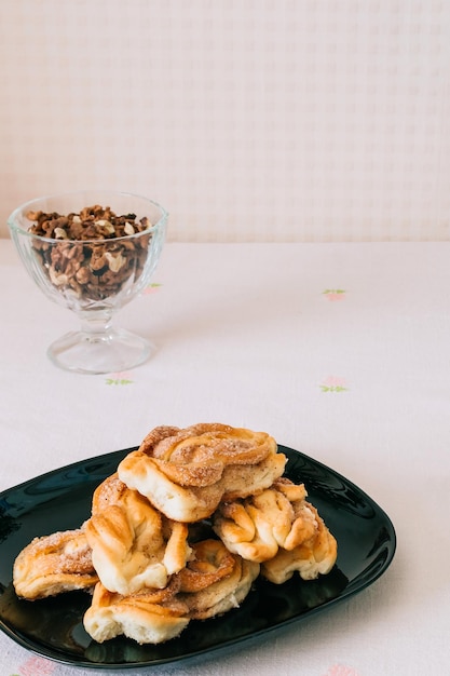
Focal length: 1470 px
1. How wide does the glass dessert bowl measure?
8.4 cm.
2. Regardless of distance from the camera, is the glass dessert bowl or the glass bowl foot bigger?
The glass dessert bowl.
3. Which is nearer to us in this shot, the glass dessert bowl or the baked pastry at <200, 467>?
The baked pastry.
4. how long is the baked pastry at <200, 467>
8.1 cm.
5. What distance separates the glass bowl foot from the camera?
96.7 cm.
